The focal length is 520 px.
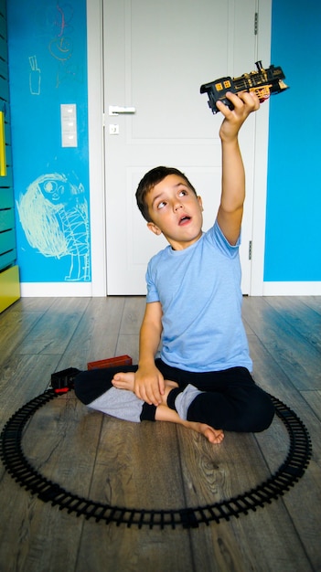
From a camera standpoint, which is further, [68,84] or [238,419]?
[68,84]

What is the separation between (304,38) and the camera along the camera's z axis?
9.16ft

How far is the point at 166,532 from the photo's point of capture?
3.05 feet

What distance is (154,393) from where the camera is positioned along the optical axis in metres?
1.30

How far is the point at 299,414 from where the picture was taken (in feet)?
4.71

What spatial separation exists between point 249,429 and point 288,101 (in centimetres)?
216

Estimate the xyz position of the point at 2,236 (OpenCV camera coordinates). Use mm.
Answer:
(-823, -259, 2703)

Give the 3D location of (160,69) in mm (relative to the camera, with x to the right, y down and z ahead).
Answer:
(0, -1174, 2822)

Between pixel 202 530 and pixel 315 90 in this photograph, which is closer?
pixel 202 530

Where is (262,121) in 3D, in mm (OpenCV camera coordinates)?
(558, -903, 2859)

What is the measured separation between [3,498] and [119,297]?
2.01 meters

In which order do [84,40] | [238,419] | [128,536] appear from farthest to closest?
[84,40], [238,419], [128,536]

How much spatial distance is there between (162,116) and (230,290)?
1.81m

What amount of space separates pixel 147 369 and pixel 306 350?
2.97 ft

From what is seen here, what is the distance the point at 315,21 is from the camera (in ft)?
9.13

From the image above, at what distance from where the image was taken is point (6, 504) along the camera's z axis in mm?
1017

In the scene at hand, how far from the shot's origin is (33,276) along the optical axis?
3014 millimetres

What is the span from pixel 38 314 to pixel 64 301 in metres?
0.31

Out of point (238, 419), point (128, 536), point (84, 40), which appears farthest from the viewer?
point (84, 40)

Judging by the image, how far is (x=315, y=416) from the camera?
4.66ft

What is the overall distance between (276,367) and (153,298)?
0.60 metres

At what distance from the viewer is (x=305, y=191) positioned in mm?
2953

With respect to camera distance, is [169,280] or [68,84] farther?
[68,84]
